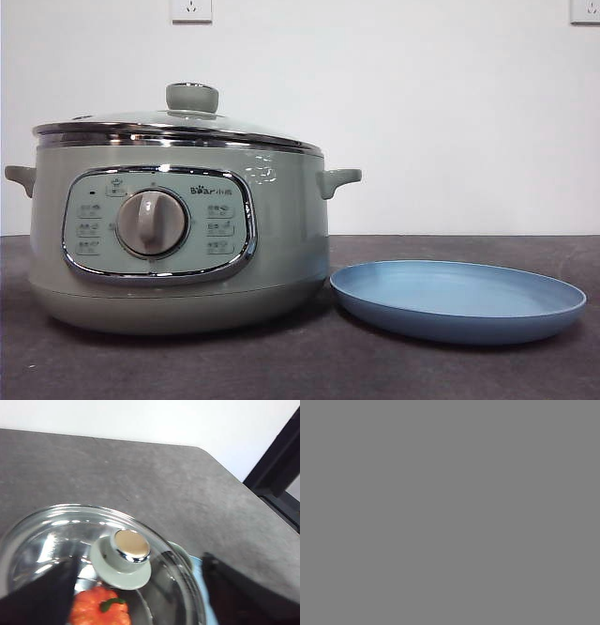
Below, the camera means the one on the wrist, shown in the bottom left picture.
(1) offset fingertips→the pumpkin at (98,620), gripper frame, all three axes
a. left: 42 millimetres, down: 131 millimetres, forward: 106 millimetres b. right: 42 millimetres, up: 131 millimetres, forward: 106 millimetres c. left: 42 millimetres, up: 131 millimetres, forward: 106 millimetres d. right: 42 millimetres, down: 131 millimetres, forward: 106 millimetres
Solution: a
